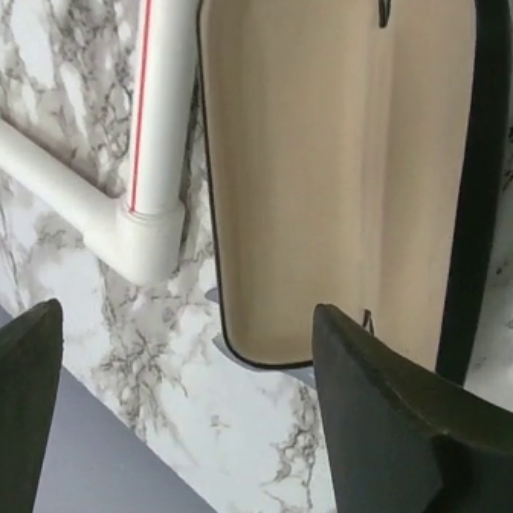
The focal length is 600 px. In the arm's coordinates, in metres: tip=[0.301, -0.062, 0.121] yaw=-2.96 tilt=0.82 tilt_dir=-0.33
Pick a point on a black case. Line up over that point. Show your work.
Black case: at (332, 144)
Where the gripper would land: (388, 194)
Offset right in the image ≈ -0.024 m
Offset up in the image ≈ 0.015 m
Image right, in the arm's axes = (cos(yaw), sin(yaw)) = (cos(-2.96), sin(-2.96)) = (-0.984, -0.181)
Image up, in the arm's axes = (-sin(yaw), cos(yaw)) = (0.181, -0.984)
Move = offset right * image right + offset up * image up = -0.024 * (-0.984, -0.181) + 0.015 * (0.181, -0.984) = (0.026, -0.010) m
New position = tip + move = (0.301, -0.062) + (0.026, -0.010) = (0.327, -0.072) m
Length of the move = sqrt(0.026^2 + (-0.010)^2) = 0.028 m
Lined up already (within 0.02 m)? 0.028 >= 0.02, so no
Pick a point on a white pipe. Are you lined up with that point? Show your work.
White pipe: at (159, 22)
Where the gripper would land: (388, 194)
Offset right in the image ≈ -0.093 m
Offset up in the image ≈ 0.052 m
Image right, in the arm's axes = (cos(yaw), sin(yaw)) = (cos(-2.96), sin(-2.96)) = (-0.984, -0.181)
Image up, in the arm's axes = (-sin(yaw), cos(yaw)) = (0.181, -0.984)
Move = offset right * image right + offset up * image up = -0.093 * (-0.984, -0.181) + 0.052 * (0.181, -0.984) = (0.101, -0.034) m
New position = tip + move = (0.301, -0.062) + (0.101, -0.034) = (0.402, -0.096) m
Length of the move = sqrt(0.101^2 + (-0.034)^2) = 0.107 m
Lined up (within 0.02 m)? 0.107 >= 0.02, so no
